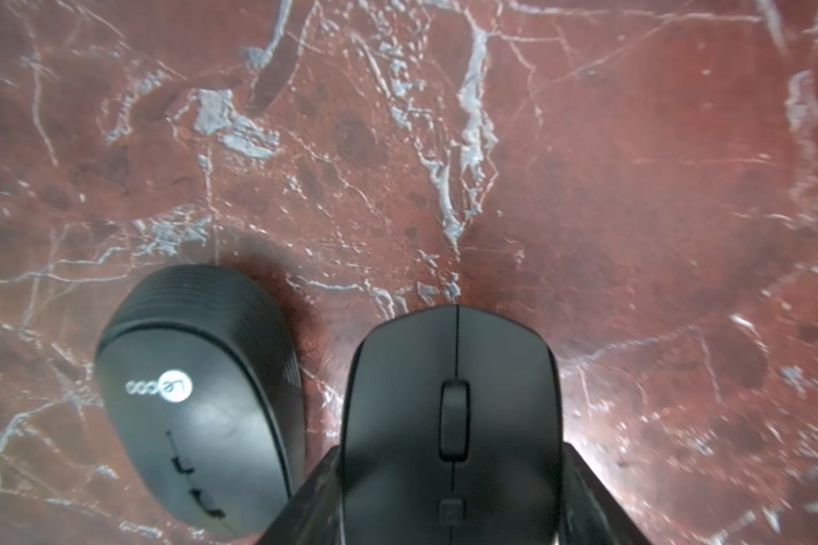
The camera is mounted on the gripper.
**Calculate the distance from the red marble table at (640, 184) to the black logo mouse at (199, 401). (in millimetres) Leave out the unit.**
156

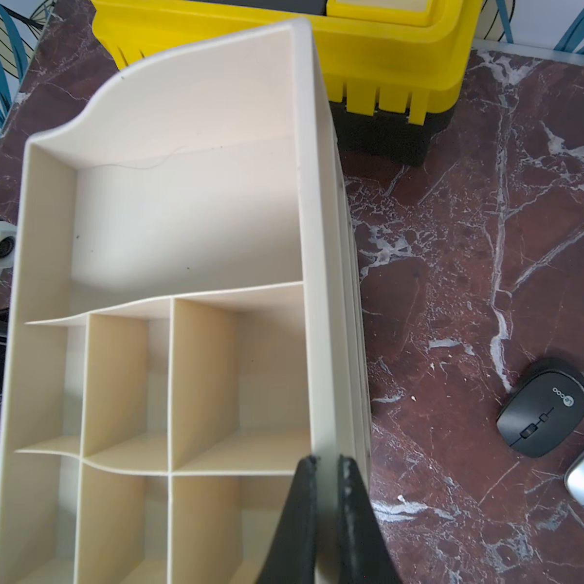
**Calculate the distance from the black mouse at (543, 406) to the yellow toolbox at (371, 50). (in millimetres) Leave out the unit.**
340

